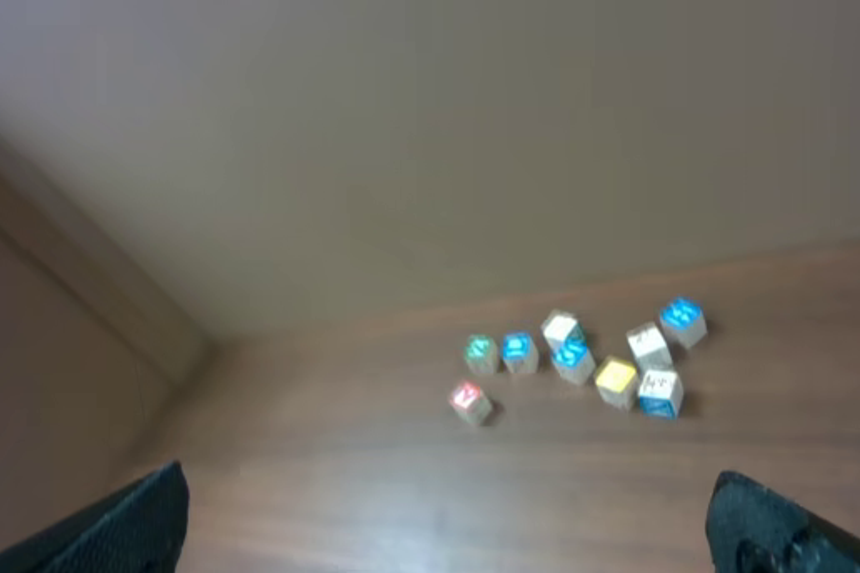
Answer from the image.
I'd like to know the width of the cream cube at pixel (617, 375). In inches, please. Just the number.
1.4

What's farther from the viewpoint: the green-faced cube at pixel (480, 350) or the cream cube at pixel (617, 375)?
green-faced cube

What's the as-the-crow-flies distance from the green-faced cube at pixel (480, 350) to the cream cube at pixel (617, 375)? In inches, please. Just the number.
6.7

